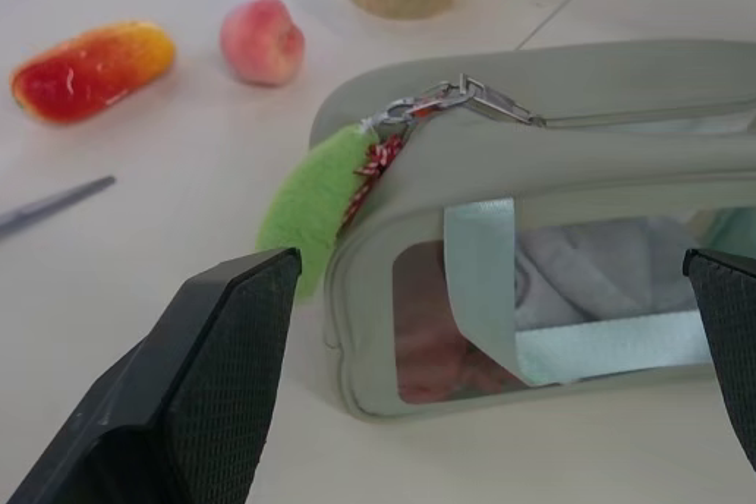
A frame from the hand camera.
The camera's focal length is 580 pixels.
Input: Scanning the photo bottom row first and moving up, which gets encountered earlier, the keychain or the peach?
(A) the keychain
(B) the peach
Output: A
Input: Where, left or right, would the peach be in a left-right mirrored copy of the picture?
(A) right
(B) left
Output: A
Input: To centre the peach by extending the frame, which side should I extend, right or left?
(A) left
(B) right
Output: A
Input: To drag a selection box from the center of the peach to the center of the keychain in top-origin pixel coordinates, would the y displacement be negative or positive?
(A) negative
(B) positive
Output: B
